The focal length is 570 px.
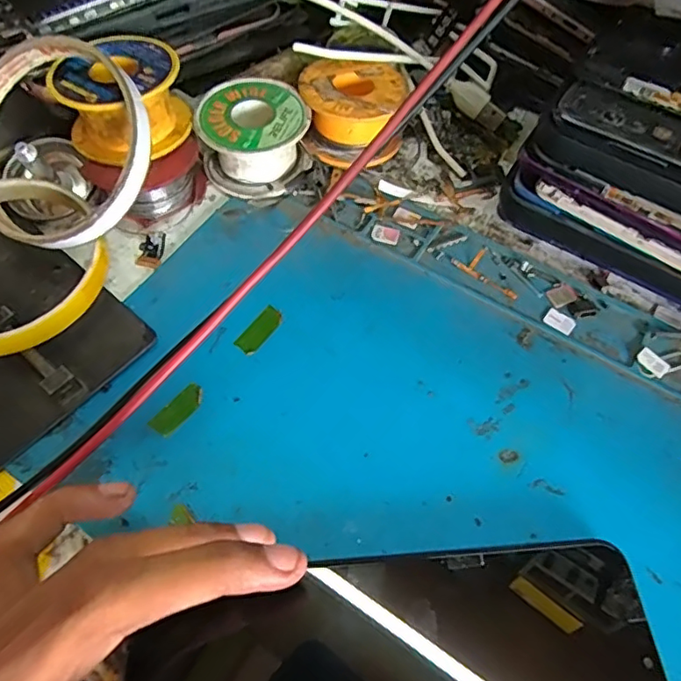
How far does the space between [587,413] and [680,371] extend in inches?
1.88

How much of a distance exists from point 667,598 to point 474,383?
0.098 m

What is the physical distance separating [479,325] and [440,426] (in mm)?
51

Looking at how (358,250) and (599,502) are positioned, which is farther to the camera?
(358,250)

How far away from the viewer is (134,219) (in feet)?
0.858

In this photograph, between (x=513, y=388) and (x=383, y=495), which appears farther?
(x=513, y=388)

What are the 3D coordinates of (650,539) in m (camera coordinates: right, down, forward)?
(0.110, 0.071, 0.203)

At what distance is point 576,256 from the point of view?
269mm

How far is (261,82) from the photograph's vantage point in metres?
0.276

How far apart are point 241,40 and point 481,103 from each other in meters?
0.131

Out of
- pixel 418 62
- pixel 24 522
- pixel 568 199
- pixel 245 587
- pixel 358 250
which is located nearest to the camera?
pixel 245 587

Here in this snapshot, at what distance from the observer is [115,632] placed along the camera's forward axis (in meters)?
0.135

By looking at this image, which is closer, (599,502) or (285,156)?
(599,502)

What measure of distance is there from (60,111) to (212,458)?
18.6cm

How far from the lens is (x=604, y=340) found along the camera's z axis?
0.799 ft

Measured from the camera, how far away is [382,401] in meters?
0.225

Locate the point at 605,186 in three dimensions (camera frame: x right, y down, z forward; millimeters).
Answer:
(103, -60, 222)

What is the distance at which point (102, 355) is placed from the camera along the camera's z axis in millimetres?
230

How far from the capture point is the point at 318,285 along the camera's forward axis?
0.252 m

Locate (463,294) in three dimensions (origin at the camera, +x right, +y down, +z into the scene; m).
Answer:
(0.055, -0.021, 0.254)

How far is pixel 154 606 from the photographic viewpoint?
0.137m

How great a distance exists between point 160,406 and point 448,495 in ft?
0.374

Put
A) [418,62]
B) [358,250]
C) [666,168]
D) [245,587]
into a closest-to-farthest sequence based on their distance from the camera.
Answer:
[245,587] → [666,168] → [358,250] → [418,62]
